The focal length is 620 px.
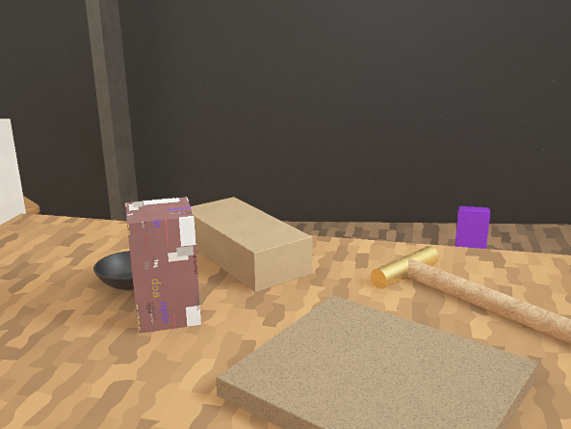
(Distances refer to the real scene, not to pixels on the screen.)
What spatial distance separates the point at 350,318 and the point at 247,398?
0.17 metres

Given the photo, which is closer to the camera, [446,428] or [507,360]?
[446,428]

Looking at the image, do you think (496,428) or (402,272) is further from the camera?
(402,272)

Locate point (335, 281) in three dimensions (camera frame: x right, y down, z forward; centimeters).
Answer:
(6.6, 8.8, 81.8)

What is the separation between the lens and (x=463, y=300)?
765 millimetres

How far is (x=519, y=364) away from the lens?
0.60 metres

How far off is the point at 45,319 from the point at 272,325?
0.891 ft

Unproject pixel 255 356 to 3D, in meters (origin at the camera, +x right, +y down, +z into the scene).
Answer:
(-0.030, 0.141, 0.614)

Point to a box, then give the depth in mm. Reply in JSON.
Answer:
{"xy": [164, 263], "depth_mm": 677}

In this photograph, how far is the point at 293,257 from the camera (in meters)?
0.81

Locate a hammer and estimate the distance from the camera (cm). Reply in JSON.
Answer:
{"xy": [516, 310], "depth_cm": 70.2}

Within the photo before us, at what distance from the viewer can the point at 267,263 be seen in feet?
2.58

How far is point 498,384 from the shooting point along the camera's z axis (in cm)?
56.9

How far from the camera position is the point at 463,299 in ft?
2.48

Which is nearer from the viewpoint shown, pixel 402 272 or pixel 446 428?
pixel 446 428

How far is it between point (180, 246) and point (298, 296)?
18.0 cm

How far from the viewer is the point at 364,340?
63.9 cm

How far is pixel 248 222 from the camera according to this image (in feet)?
2.85

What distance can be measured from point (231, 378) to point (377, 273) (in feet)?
0.93
